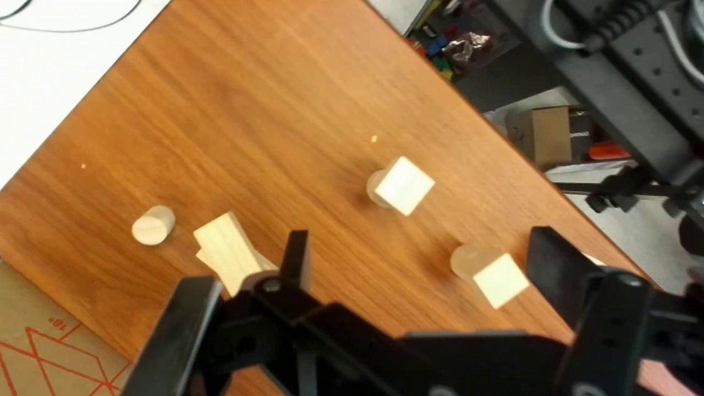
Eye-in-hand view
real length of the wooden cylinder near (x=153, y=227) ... 3.3 cm.
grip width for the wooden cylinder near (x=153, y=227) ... 2.3 cm.
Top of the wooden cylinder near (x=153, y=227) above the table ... 2.9 cm.
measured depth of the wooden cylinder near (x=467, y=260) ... 30.9 cm.
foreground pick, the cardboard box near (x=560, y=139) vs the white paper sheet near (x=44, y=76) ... The white paper sheet.
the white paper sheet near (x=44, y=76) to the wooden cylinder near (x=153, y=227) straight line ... 14.9 cm.
